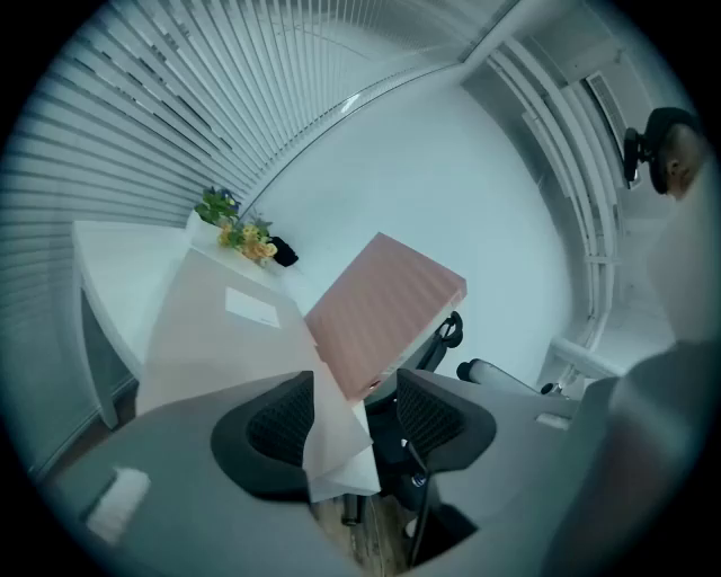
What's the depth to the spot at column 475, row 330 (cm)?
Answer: 108.5
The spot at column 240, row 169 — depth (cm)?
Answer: 38.2
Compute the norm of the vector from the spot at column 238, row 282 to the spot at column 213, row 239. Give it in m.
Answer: 0.206
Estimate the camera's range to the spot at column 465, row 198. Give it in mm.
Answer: 909
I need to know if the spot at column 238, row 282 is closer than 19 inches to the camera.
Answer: Yes
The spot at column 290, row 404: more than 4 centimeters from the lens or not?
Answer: Yes
